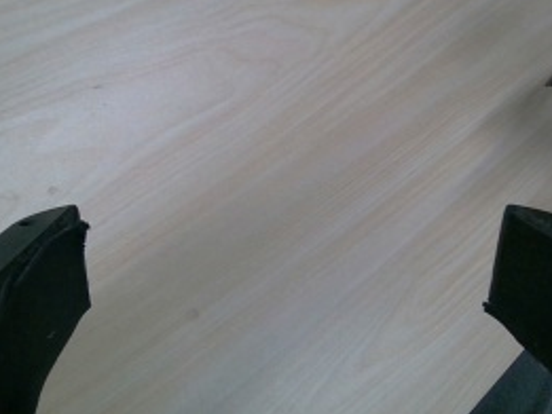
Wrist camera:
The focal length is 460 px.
| nearer to lens (the surface at x=134, y=127 / the surface at x=303, y=267) | the surface at x=134, y=127 |
| depth gap the surface at x=485, y=104 vs the surface at x=276, y=360 | 0.08 meters |
| the surface at x=240, y=39 camera range | 0.24 meters |
| the surface at x=394, y=184 range from camera | 0.27 meters |
| the surface at x=421, y=324 depth value | 0.27 meters |
| true distance the surface at x=303, y=267 to the surface at x=421, y=324 | 0.08 meters |
